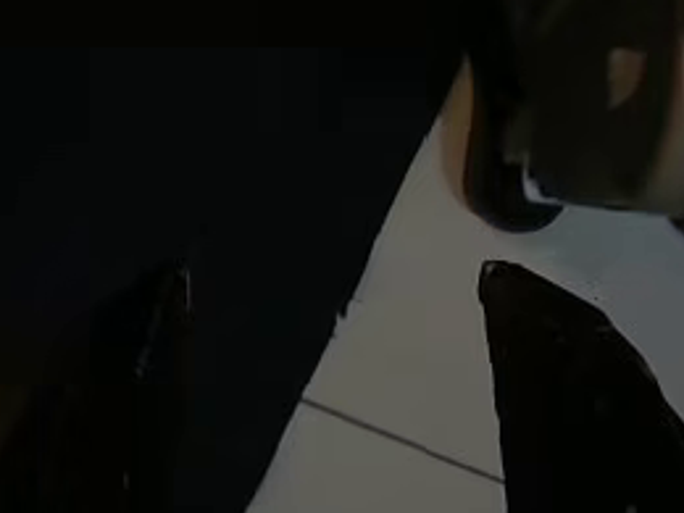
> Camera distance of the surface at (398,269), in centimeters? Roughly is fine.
62
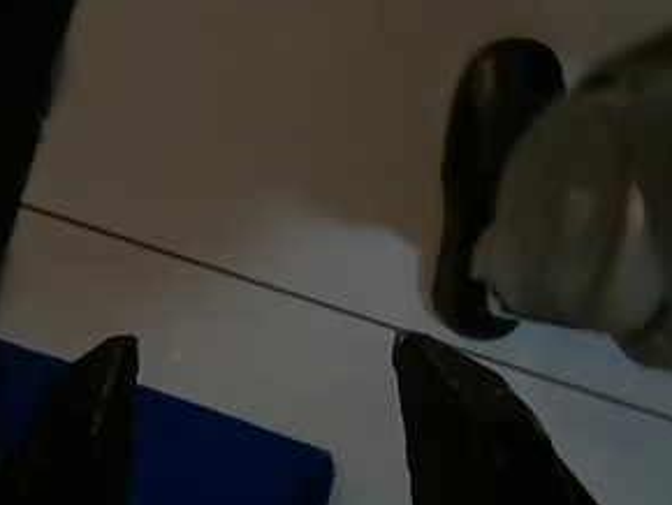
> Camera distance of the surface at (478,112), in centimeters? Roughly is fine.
56
